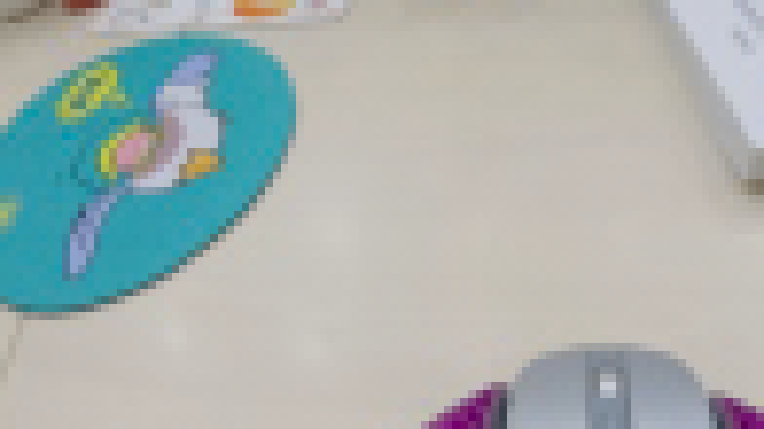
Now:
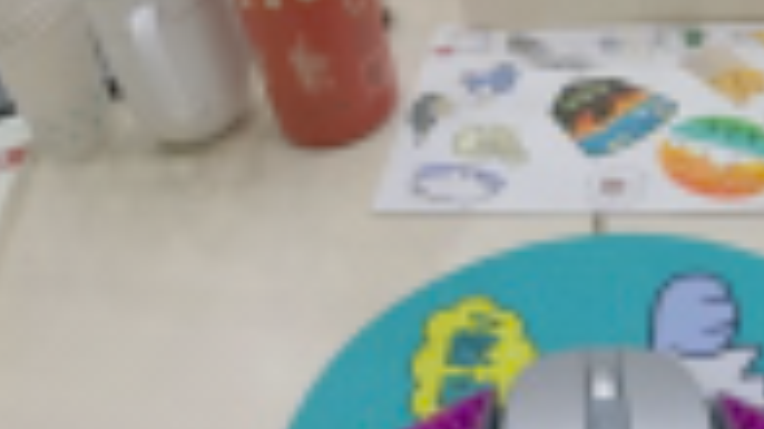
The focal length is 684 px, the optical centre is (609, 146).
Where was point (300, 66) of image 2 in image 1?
out of view
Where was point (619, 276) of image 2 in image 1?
[172, 53]
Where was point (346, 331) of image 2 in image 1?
[49, 85]
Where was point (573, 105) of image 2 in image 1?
out of view
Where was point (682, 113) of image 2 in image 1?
out of view
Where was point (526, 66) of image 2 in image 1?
out of view
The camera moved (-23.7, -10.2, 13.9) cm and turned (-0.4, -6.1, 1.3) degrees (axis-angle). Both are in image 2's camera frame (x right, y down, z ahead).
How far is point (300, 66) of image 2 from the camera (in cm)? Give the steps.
In image 1: out of view, so can't triangulate
Depth ~ 27.7 cm
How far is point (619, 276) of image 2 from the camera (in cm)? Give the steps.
In image 1: (172, 53)
Lens distortion: too large to triangulate
Depth ~ 24.6 cm
